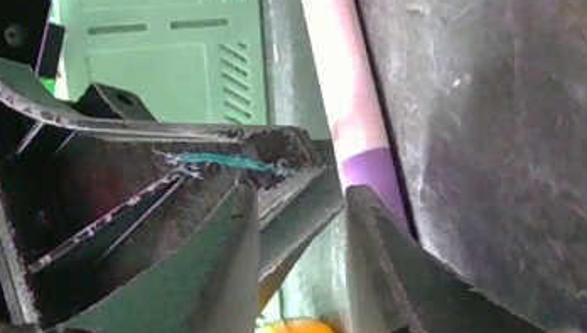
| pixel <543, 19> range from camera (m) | 0.097 |
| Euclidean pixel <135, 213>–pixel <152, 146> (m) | 0.018 |
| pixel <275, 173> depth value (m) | 0.173 |
